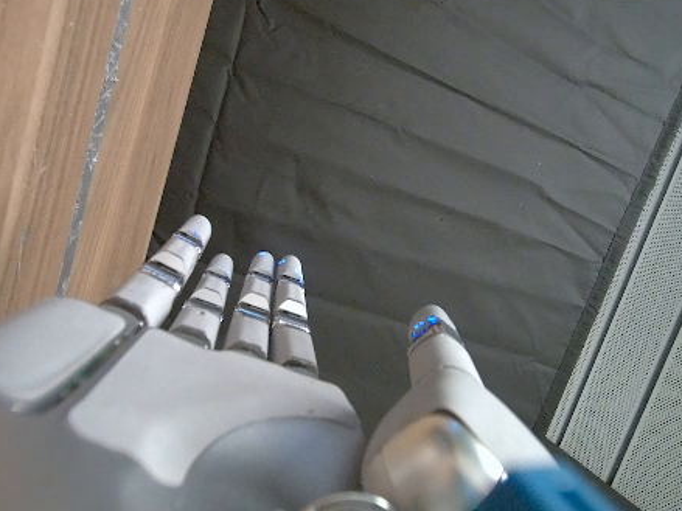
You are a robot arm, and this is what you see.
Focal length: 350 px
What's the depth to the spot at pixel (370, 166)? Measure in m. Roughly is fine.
0.59 m
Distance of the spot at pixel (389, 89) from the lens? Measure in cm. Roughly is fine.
58 cm
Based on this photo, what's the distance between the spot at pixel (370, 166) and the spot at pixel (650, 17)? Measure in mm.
543 mm
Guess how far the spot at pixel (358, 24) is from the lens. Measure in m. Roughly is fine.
0.55 m
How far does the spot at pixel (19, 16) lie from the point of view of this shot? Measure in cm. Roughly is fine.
16 cm
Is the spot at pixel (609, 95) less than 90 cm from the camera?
Yes
